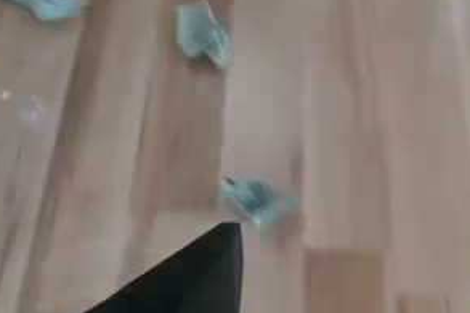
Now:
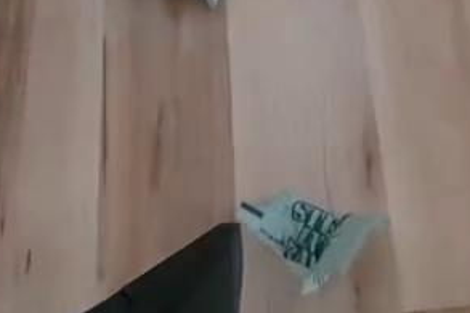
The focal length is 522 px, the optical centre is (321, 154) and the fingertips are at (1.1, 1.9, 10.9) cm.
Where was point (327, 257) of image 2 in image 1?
[266, 212]
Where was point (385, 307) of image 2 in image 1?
[296, 243]
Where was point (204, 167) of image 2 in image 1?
[203, 156]
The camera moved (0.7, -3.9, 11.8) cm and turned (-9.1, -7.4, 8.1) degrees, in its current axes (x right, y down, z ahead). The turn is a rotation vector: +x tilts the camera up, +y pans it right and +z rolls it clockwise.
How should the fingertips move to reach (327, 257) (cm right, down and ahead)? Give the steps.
In image 1: (266, 212)
Lens distortion: small
With the camera's turn undone = (266, 212) rotated by (9.1, 7.4, -8.1) degrees = (336, 131)
Shift in y = 131 - 257 = -126 px
Pixels from centre = 131 - 154 = -23 px
Depth = (focal length · move down - pixels from centre · move ahead) / shift = (522 · (-3.9) - (-23) · 11.8) / (-126) = (-2035.8 - (-271.4)) / (-126) = -1764.4 / (-126) = 14.0 cm
Right of the camera = (x - centre x) · depth / focal length = (327 - 321) · 14.0 / 522 = 0.2 cm
Down from the camera = (y - centre y) · depth / focal length = (257 - 154) · 14.0 / 522 = 2.8 cm
From the fingertips = (right, down, depth) - fingertips = (0.2, 2.8, 14.0) - (1.1, 1.9, 10.9) = (-0.9, 0.9, 3.1) cm
If I closed now, would that point be between the fingertips? no
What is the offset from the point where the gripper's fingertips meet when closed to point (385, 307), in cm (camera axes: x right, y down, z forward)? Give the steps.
In image 1: (296, 243)
Lens distortion: small
With the camera's turn undone = (296, 243) rotated by (9.1, 7.4, -8.1) degrees = (370, 157)
Shift in y = 157 - 307 = -150 px
Pixels from centre = 157 - 154 = 3 px
Depth = (focal length · move down - pixels from centre · move ahead) / shift = (522 · (-3.9) - 3 · 11.8) / (-150) = (-2035.8 - 35.4) / (-150) = -2071.2 / (-150) = 13.8 cm
Right of the camera = (x - centre x) · depth / focal length = (385 - 321) · 13.8 / 522 = 1.7 cm
Down from the camera = (y - centre y) · depth / focal length = (307 - 154) · 13.8 / 522 = 4.0 cm
From the fingertips = (right, down, depth) - fingertips = (1.7, 4.0, 13.8) - (1.1, 1.9, 10.9) = (0.6, 2.1, 2.9) cm
If I closed now, would that point be between the fingertips? no
